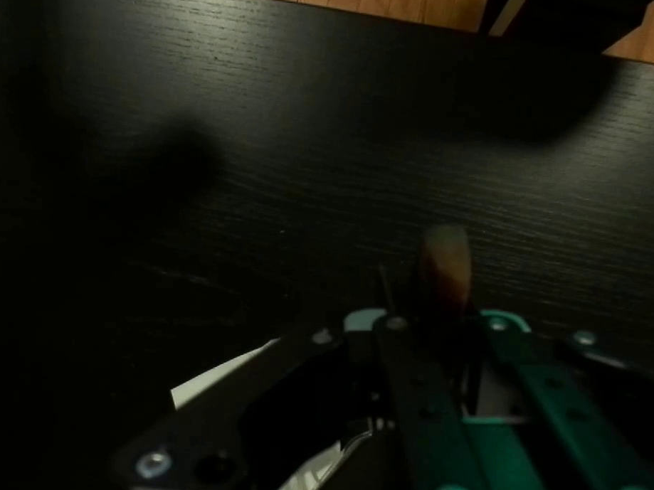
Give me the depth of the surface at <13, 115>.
41.1 cm
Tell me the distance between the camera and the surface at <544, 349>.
12.1 cm
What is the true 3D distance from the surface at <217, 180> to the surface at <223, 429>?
32.4 cm
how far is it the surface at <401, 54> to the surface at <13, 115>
30.5 cm
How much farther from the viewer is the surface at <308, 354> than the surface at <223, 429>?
2.2 cm
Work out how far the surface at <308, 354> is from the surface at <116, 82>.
36.1 cm
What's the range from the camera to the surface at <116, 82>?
40.1 cm
